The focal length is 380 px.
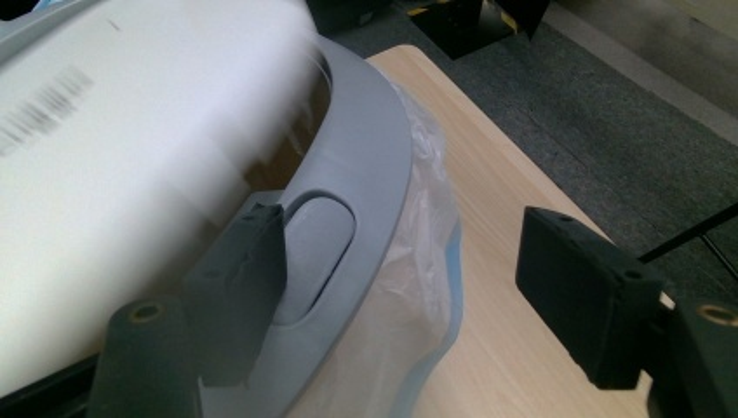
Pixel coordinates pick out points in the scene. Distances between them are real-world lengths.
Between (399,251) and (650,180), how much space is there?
134.0 cm

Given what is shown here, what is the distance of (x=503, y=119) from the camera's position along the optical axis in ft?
4.298

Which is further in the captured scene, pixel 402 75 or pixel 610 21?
pixel 610 21

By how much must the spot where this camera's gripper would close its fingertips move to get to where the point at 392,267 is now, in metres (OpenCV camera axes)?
(-0.001, 0.013, 0.014)

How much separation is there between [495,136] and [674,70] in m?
1.404

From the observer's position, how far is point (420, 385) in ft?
0.588

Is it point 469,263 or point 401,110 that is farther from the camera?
point 469,263

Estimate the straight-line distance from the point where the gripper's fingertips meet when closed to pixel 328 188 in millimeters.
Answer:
26

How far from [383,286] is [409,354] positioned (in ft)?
0.163

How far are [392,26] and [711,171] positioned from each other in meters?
1.242

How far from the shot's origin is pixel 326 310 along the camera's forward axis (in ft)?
0.346

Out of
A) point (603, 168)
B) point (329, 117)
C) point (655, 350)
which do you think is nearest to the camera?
point (655, 350)

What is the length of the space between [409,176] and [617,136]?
4.568 feet

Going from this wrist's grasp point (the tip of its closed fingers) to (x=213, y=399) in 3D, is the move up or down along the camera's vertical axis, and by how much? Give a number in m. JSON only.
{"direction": "down", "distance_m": 0.036}

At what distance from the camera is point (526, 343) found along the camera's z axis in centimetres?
32.8

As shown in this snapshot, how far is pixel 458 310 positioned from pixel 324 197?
0.101 m

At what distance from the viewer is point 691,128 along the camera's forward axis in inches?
48.86

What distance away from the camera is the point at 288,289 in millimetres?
106

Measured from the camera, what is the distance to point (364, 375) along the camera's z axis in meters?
0.135

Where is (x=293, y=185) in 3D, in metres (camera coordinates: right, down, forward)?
(-0.024, -0.007, 0.121)

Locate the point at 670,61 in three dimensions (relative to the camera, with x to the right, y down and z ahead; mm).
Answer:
(1124, -544, 1394)

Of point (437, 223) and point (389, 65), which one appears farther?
point (389, 65)

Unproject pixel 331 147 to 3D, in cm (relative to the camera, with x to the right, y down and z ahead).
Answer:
(-1.3, -2.1, 12.9)

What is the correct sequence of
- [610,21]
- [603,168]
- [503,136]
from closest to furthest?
[503,136]
[603,168]
[610,21]

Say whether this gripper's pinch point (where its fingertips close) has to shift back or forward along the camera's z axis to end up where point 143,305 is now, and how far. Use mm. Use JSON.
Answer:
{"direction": "back", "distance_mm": 49}

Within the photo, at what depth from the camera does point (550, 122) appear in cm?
128.6

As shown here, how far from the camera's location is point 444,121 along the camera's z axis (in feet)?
1.511
